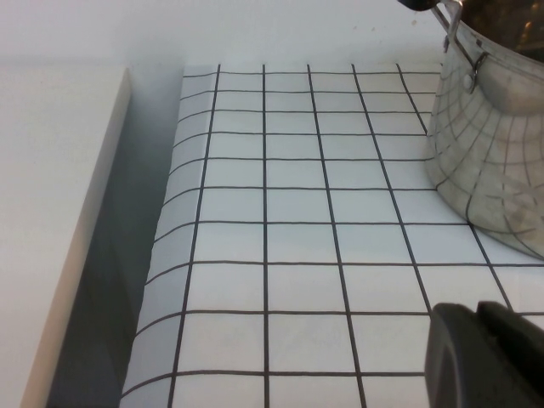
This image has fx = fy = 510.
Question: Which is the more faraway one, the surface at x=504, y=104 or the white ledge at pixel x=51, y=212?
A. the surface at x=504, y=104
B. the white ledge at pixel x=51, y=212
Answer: B. the white ledge at pixel x=51, y=212

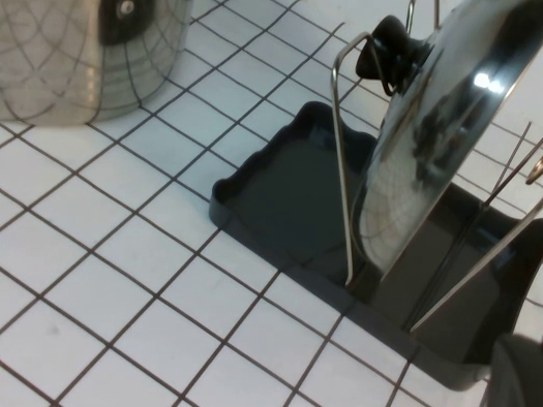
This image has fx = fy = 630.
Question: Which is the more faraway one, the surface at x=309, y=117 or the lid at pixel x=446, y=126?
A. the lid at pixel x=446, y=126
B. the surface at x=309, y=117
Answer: B. the surface at x=309, y=117

